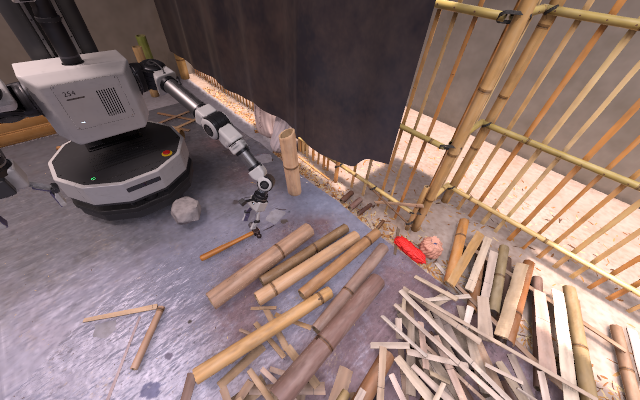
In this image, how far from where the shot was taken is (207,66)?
190.9 centimetres

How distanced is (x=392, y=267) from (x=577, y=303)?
2.385ft

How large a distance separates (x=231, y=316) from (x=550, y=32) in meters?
2.271

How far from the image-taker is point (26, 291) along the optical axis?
1.012 m

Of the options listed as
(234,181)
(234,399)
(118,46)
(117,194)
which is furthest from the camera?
(118,46)

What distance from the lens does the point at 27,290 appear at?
101.5 centimetres

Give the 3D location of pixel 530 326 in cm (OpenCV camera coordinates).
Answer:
(83.9, 50.4, 103.8)

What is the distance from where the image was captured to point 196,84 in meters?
2.465

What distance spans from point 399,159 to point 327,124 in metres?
0.785

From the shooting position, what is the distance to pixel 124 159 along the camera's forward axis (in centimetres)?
121.7

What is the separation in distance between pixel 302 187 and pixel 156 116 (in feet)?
4.494

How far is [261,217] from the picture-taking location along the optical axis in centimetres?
135.1

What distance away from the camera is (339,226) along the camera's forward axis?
4.218 feet

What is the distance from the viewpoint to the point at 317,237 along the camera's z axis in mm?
1282

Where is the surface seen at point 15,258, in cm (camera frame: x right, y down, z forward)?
(-129.4, 24.9, 110.6)

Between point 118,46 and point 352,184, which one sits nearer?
point 352,184

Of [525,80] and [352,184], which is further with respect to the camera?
[525,80]

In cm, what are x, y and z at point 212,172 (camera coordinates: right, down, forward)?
(-65.2, -16.7, 157.8)

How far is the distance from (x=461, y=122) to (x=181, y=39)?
7.023ft

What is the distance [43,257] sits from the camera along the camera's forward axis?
111.7cm

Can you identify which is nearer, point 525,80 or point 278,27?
point 278,27

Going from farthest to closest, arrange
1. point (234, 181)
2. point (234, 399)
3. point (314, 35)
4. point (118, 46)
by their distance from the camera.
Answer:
point (118, 46) → point (234, 181) → point (314, 35) → point (234, 399)

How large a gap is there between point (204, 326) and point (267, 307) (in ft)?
0.767
